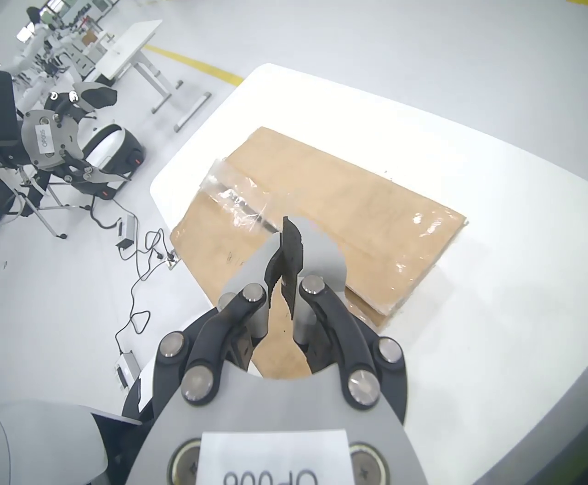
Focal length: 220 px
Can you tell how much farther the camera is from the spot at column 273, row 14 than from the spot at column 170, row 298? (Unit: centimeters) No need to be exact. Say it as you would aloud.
seventy-six centimetres
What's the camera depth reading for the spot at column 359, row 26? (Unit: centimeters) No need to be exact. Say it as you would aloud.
one hundred fifty-two centimetres
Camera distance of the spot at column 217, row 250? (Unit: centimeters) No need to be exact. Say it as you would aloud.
thirty centimetres
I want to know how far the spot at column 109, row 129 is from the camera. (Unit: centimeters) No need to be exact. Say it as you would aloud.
one hundred ninety-one centimetres
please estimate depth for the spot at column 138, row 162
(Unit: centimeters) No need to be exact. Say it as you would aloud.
two hundred six centimetres
